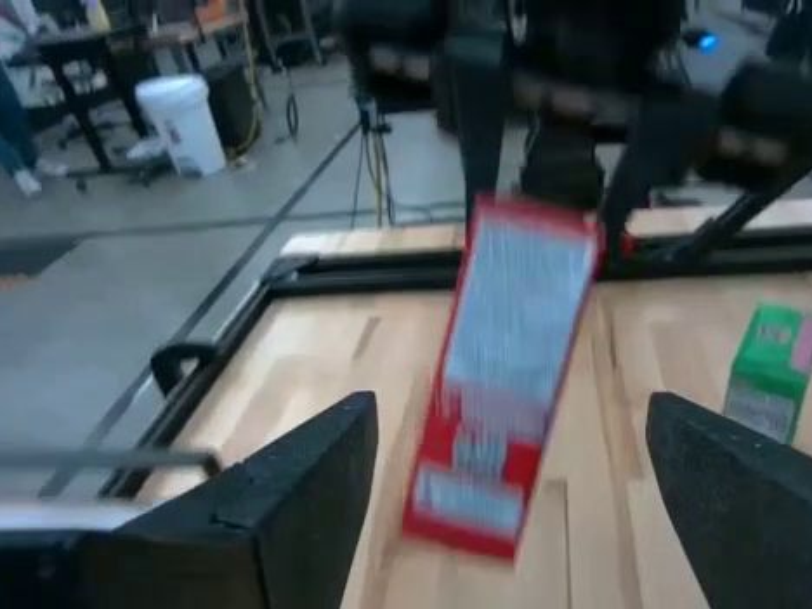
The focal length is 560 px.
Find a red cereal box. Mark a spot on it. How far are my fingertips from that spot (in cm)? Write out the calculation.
Where the fingertips would meet: pixel (515, 416), depth ≈ 11.0 cm
Red cereal box: pixel (524, 278), depth ≈ 17.5 cm
Forward = object depth - fingertip depth = 17.5 - 11.0 = 6.5 cm
Right of the fingertips ≈ 0.9 cm
Down from the fingertips ≈ -3.1 cm
Total distance = √(forward² + right² + down²) = √(6.5² + 0.9² + (-3.1)²) = 7.3 cm
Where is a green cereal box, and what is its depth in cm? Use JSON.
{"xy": [772, 365], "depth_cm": 32.6}
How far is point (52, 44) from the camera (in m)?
3.56
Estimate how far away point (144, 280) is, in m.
2.74
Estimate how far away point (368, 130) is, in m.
1.17
